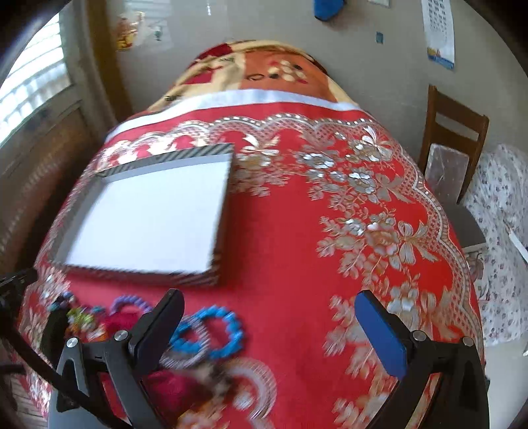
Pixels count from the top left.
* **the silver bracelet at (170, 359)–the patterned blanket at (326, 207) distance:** 9.8 inches
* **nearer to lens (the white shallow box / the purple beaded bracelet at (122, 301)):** The purple beaded bracelet
